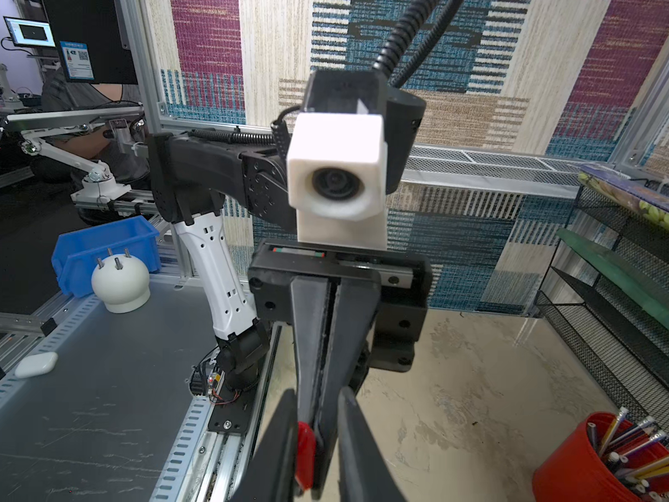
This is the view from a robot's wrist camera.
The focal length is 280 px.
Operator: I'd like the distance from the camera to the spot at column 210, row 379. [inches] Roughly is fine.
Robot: About 22 in
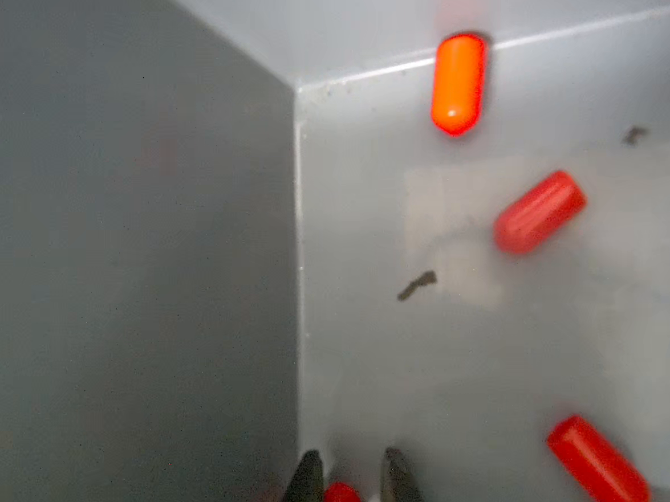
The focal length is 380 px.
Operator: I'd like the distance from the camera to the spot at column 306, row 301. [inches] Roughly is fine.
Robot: About 4 in
